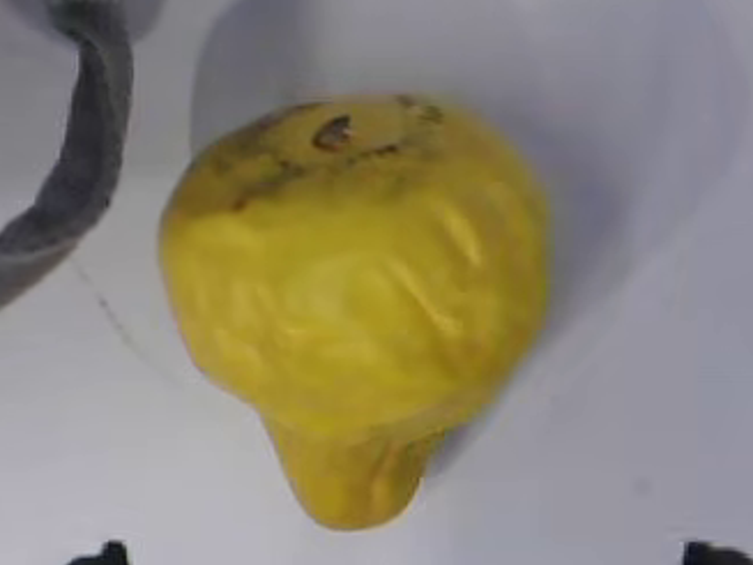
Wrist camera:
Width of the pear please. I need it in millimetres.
68 millimetres

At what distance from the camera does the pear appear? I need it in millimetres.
188 millimetres

